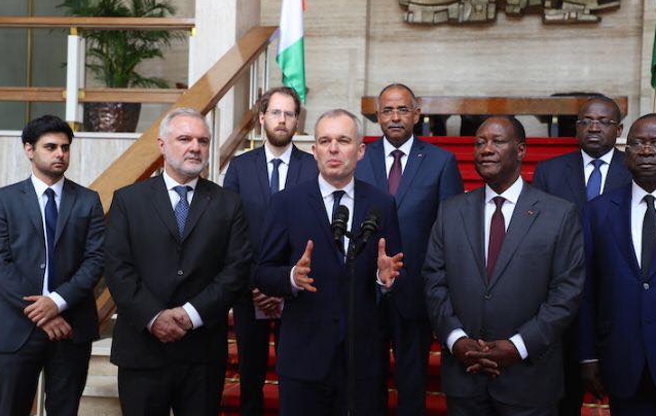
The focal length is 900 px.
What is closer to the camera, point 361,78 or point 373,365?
point 373,365

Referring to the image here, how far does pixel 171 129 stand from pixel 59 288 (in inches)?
32.0

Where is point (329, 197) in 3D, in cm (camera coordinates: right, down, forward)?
(1, -4, 343)

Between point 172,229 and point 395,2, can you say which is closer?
point 172,229

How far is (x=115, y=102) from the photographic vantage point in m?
7.17

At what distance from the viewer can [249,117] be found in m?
6.38

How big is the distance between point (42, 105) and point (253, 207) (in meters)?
4.25

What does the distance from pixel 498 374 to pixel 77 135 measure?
179 inches

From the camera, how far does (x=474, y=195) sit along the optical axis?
3.48 m

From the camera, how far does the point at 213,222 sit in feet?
11.7

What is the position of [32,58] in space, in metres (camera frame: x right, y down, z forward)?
(-3.00, -1.52, 9.22)

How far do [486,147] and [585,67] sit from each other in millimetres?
6769

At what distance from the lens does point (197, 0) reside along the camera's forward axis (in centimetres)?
704

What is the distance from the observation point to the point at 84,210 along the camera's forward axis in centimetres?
390

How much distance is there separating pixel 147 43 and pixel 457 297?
5367mm

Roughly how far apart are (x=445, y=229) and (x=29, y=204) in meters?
1.76

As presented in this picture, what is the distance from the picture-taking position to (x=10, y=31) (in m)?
8.72

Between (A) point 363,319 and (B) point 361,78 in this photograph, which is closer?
(A) point 363,319

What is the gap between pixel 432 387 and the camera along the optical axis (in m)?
4.72

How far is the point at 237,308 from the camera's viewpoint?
4.10 m

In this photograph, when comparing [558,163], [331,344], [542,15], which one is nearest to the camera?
[331,344]

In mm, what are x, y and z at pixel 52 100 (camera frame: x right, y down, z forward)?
(-2136, -834, 7051)

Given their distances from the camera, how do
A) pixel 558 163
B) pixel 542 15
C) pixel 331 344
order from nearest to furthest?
pixel 331 344 → pixel 558 163 → pixel 542 15
